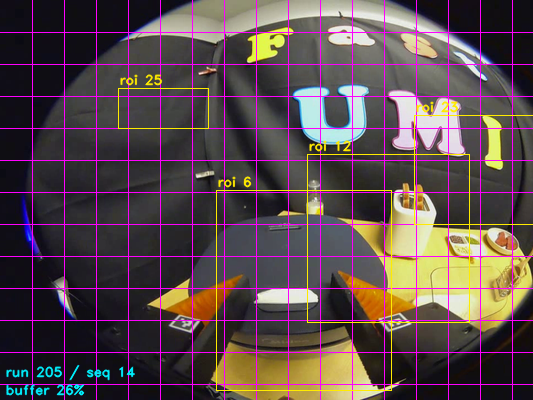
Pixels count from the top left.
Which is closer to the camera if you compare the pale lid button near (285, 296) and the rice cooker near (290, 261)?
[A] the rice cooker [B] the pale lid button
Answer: [B] the pale lid button
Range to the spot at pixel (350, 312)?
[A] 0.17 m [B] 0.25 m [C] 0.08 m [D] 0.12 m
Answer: [C] 0.08 m
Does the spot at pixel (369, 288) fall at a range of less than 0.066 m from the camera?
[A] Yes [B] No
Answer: [B] No
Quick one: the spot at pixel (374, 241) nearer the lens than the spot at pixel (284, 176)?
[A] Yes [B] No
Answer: [A] Yes
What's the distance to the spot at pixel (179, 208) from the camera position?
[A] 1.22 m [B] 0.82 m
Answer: [B] 0.82 m
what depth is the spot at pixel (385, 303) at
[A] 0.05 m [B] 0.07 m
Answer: [B] 0.07 m
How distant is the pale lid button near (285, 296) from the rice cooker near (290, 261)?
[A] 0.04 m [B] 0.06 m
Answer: [B] 0.06 m
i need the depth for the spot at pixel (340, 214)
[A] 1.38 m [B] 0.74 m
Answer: [B] 0.74 m
